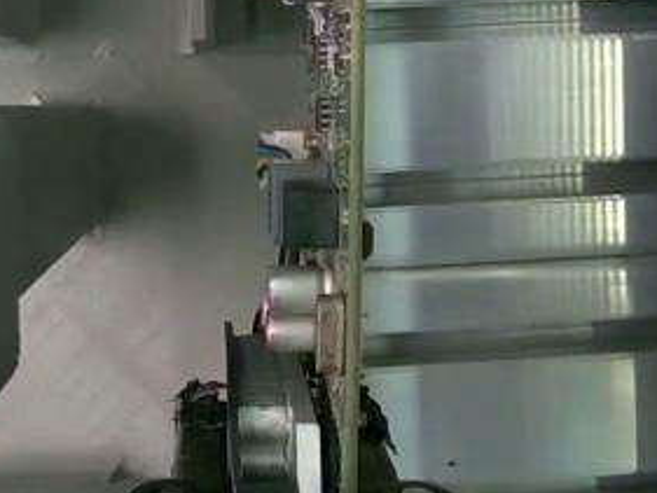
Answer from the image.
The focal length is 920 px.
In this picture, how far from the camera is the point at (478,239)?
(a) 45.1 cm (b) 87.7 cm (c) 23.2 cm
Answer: (c) 23.2 cm
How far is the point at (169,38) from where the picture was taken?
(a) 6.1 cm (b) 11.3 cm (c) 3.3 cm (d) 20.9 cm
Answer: (d) 20.9 cm
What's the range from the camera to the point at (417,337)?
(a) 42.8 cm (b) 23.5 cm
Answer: (b) 23.5 cm
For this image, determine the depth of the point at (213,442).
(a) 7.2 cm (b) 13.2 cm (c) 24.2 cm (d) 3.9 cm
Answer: (b) 13.2 cm
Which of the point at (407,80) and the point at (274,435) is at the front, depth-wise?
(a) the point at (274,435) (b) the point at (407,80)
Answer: (a) the point at (274,435)
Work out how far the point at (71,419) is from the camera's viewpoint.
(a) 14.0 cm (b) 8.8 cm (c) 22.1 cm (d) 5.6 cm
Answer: (c) 22.1 cm
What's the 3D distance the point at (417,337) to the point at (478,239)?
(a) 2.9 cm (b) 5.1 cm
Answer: (a) 2.9 cm
